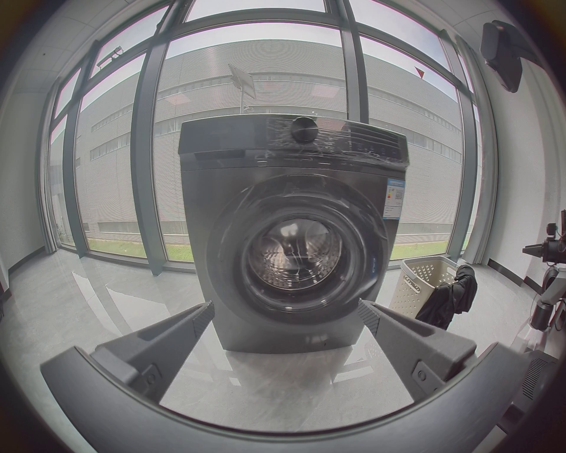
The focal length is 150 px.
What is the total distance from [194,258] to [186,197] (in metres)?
0.17

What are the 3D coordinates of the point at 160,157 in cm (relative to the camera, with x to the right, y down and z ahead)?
(-89.6, -50.4, 88.2)

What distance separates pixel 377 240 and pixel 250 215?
1.142 feet

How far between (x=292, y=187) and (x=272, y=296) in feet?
1.09

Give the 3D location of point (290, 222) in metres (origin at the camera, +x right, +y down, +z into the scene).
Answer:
(0.021, -0.010, 0.381)

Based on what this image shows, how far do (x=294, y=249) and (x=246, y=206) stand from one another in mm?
174

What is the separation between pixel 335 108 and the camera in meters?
0.83

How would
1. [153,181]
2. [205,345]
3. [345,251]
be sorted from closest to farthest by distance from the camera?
[345,251], [205,345], [153,181]

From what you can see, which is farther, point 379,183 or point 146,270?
point 146,270

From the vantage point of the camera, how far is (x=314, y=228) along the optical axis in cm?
39.1

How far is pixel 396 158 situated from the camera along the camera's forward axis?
0.31 metres

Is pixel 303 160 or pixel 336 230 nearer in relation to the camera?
pixel 303 160

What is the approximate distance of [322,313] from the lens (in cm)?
45.9

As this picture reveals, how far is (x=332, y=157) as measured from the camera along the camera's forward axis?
31.0cm

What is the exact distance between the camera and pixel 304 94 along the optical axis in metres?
0.80

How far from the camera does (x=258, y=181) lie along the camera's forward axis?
32.7cm

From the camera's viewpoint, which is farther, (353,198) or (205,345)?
(205,345)

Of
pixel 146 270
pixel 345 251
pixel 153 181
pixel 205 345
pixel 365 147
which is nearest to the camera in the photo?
pixel 365 147

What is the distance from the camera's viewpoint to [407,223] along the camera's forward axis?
1102 mm

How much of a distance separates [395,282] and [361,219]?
3.295ft

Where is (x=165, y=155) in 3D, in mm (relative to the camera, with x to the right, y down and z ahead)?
(-845, -514, 882)

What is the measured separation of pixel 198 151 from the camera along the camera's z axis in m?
0.29

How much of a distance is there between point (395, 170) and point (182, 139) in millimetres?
528
